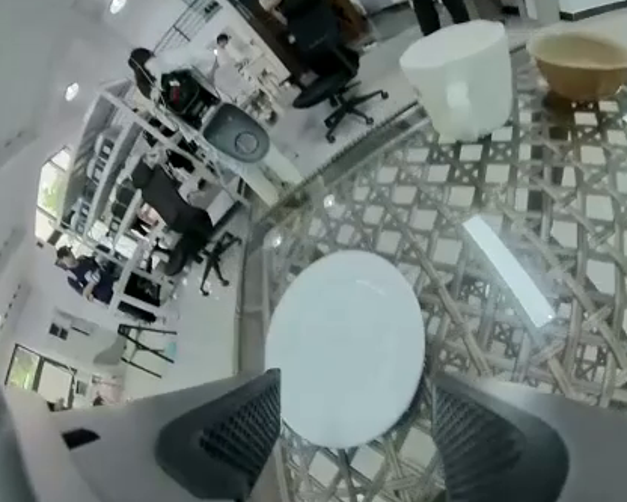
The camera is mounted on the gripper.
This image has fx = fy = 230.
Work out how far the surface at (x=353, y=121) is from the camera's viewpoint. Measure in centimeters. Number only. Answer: 190.1
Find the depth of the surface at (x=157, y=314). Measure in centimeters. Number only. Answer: 295.5
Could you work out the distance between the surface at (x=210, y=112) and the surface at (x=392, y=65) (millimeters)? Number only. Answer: 2014
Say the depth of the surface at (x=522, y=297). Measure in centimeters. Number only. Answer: 11.3
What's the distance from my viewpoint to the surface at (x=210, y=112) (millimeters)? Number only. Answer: 1341
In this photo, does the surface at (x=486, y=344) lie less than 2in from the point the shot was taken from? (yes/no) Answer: No.
